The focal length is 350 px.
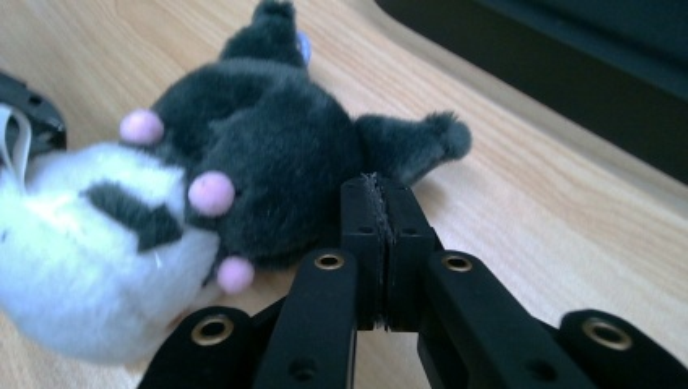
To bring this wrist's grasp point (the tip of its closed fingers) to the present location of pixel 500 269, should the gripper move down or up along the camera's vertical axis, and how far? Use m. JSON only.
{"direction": "down", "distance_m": 0.019}

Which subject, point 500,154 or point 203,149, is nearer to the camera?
point 203,149

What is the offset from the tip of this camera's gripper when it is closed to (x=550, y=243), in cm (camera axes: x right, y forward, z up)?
(6.3, 0.9, -1.1)

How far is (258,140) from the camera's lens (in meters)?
0.078

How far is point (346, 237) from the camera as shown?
74 millimetres

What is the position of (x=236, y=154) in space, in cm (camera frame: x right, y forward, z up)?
(-2.3, 7.7, 0.9)

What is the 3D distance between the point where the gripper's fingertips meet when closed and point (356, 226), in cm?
3.7

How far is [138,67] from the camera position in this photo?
0.176 m

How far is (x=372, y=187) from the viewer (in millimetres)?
91

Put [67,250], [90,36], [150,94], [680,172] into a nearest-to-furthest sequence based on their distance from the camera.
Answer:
1. [67,250]
2. [680,172]
3. [150,94]
4. [90,36]

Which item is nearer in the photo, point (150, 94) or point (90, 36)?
point (150, 94)

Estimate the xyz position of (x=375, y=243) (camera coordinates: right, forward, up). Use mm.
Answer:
(7, 74, -10)

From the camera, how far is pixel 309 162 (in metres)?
0.083

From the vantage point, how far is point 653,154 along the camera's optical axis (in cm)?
13.5

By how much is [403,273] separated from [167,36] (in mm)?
187

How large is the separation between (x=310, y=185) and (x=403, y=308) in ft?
0.114

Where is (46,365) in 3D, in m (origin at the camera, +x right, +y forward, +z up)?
(-0.088, 0.104, -0.051)

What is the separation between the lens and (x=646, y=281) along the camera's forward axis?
0.114 metres

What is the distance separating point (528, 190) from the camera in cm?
13.3

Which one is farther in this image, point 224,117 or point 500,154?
point 500,154

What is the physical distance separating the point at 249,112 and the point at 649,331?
0.431 ft

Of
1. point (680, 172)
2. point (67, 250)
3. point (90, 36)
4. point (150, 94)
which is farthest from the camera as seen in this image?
point (90, 36)

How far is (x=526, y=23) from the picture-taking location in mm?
143

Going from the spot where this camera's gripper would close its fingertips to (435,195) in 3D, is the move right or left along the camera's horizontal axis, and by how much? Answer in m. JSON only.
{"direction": "right", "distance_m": 0.026}

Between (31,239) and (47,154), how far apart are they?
31 millimetres

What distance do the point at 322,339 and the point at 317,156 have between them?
0.044m

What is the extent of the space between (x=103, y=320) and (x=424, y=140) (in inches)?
3.49
